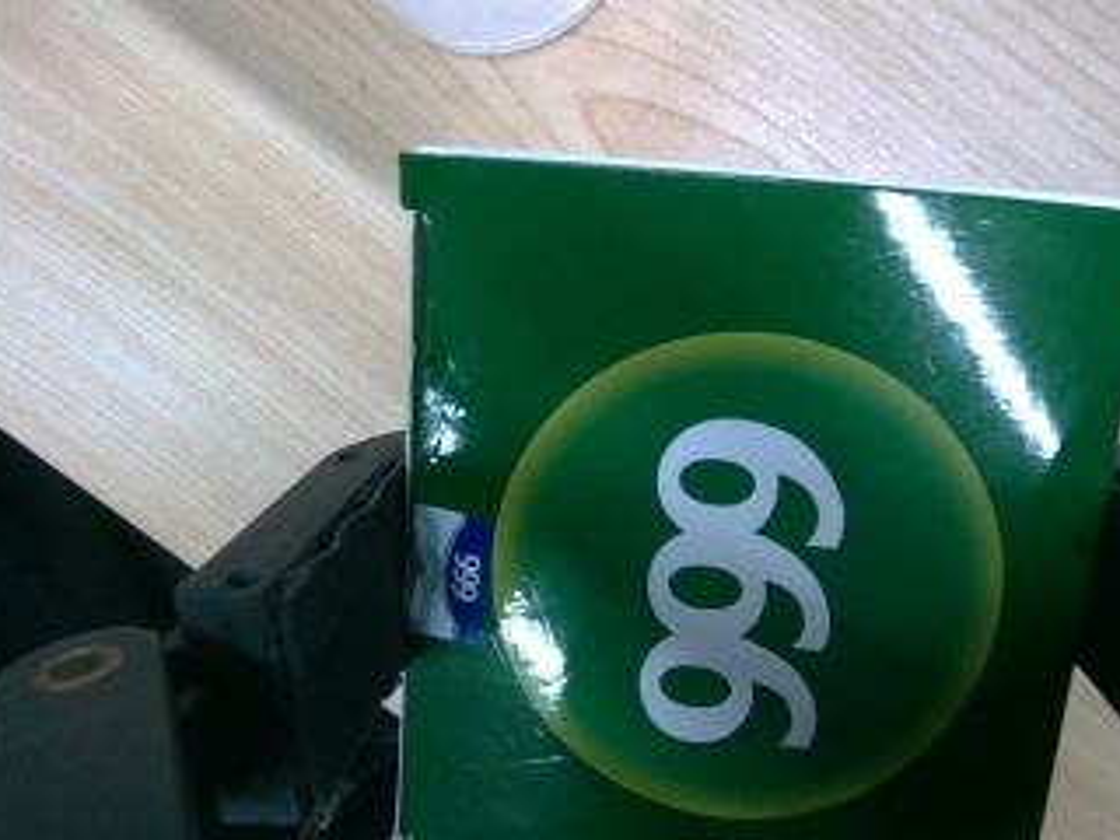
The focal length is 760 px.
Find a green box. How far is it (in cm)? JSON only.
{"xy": [771, 376], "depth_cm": 7.0}
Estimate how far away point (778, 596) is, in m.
0.074
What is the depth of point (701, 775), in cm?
7.8
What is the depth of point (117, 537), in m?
0.236
